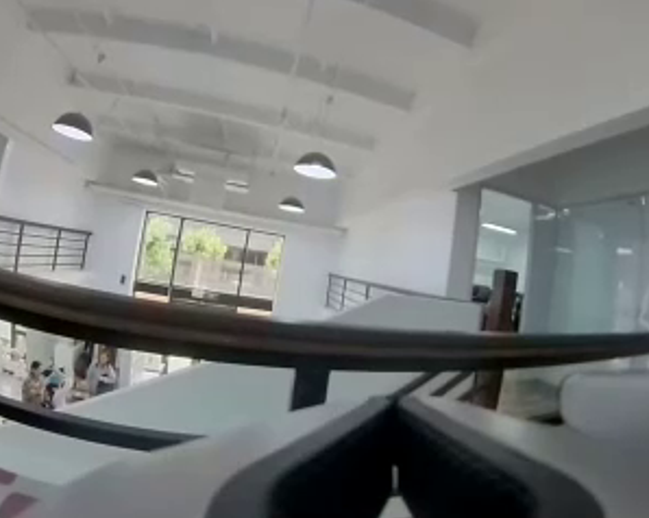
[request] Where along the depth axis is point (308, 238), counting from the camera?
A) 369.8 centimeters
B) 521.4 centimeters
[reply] B
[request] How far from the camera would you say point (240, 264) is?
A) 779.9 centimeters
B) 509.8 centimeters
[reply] B
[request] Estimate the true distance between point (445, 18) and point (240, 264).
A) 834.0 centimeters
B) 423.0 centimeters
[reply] B
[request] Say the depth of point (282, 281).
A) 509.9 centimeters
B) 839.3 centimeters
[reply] A
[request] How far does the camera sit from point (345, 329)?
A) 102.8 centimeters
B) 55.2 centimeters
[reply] B
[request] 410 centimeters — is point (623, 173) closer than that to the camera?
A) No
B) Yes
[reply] B
